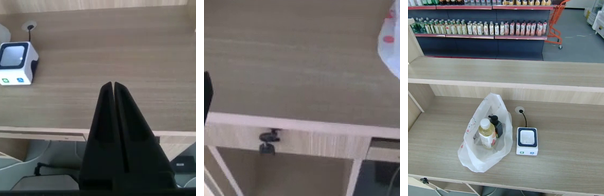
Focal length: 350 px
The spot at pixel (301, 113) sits 46.1 cm from the camera.
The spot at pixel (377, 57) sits 51.3 cm from the camera.
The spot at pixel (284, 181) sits 100.9 cm from the camera.
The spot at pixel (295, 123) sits 46.2 cm from the camera.
